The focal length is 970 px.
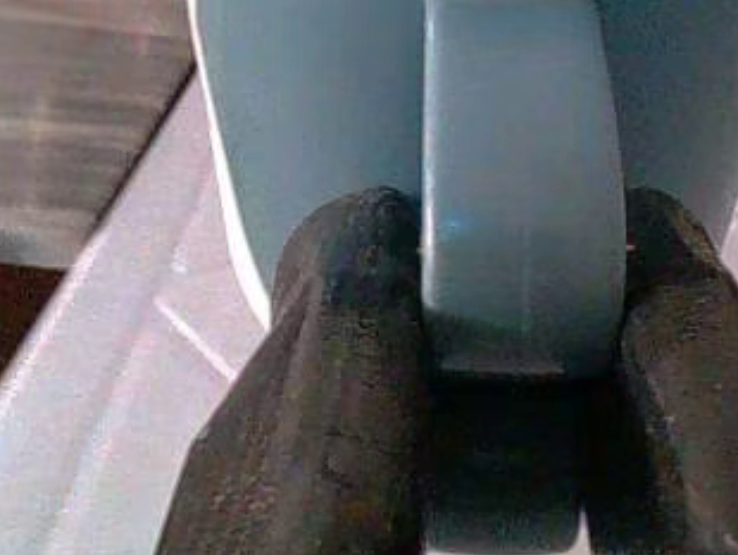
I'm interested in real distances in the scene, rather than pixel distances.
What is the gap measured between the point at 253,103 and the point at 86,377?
0.572ft

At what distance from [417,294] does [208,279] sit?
0.250 metres

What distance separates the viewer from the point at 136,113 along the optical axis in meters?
0.435

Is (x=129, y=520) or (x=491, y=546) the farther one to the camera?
(x=129, y=520)

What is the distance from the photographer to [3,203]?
34.6cm

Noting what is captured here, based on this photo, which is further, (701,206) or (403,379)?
(701,206)

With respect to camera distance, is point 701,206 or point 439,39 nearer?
point 439,39

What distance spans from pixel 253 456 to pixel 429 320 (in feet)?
0.057

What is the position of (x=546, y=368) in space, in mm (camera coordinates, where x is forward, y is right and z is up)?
(72, 13, -7)

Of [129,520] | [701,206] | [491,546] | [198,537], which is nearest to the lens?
[198,537]

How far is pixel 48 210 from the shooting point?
34.6cm

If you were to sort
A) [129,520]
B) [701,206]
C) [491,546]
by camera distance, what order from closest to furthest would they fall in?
[491,546] → [701,206] → [129,520]

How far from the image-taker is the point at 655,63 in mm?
93

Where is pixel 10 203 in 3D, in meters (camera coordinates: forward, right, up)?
(0.347, -0.129, 0.027)

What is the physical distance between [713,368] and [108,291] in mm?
262

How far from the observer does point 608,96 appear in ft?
0.246

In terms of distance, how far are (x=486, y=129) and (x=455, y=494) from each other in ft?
0.102

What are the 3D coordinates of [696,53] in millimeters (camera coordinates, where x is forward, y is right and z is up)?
(96, 34, 23)

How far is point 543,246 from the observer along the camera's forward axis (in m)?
0.069

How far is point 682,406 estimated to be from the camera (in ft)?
0.211

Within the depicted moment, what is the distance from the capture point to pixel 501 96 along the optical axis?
0.075 meters

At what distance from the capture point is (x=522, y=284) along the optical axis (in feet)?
0.230
